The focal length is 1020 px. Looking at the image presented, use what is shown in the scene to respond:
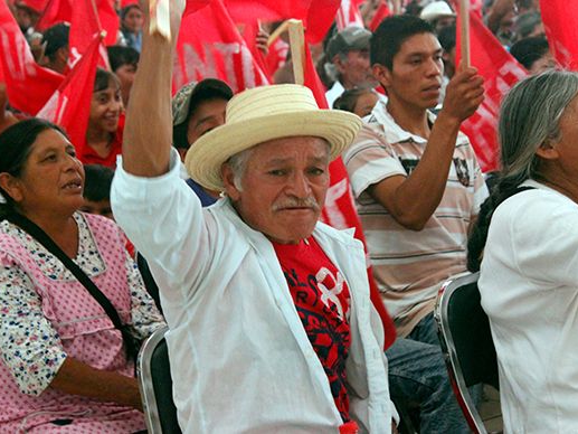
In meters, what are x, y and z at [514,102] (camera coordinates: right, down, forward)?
(0.66, -0.33, 2.97)

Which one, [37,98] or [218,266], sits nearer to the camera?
[218,266]

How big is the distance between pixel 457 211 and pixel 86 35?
2778 mm

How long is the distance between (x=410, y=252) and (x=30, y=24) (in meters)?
5.40

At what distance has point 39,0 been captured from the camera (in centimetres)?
771

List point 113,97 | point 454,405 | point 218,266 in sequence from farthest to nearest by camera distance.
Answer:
point 113,97 → point 454,405 → point 218,266

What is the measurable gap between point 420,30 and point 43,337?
230 centimetres

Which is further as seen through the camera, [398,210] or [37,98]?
[37,98]

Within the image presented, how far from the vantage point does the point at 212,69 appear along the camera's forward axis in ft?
15.3

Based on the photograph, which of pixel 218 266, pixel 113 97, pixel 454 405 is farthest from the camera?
pixel 113 97

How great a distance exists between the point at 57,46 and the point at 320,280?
438 centimetres

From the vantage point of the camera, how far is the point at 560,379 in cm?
265

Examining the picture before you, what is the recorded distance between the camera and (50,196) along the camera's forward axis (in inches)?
134

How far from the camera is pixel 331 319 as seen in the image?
267cm

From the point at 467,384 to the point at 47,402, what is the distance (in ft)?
4.13

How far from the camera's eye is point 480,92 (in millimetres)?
3599

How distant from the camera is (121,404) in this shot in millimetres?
3116

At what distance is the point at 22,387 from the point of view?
3.01 metres

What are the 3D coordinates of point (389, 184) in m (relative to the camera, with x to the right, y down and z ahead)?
(0.38, -0.12, 3.85)

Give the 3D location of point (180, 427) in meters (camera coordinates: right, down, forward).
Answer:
(-0.27, 0.53, 2.58)

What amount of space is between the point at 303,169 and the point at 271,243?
21 cm

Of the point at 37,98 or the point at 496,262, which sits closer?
the point at 496,262

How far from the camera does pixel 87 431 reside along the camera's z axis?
3.05 metres
